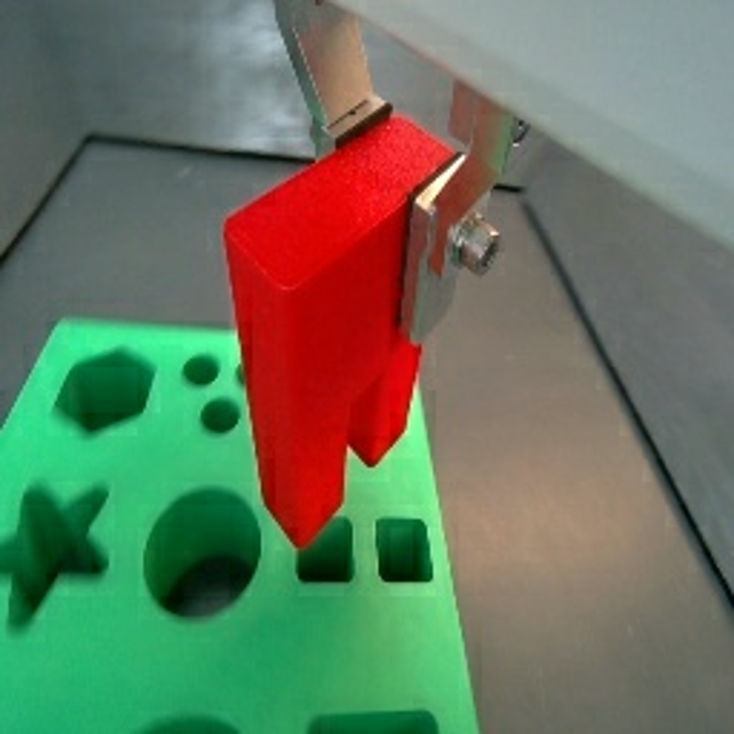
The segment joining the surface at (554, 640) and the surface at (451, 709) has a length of 105 mm.
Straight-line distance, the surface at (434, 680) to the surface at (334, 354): 126 mm.
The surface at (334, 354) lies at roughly 127 mm from the camera.
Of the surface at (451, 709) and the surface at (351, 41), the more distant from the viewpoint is the surface at (451, 709).
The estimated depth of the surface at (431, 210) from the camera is 114 mm.
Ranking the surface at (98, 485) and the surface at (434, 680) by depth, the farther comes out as the surface at (98, 485).
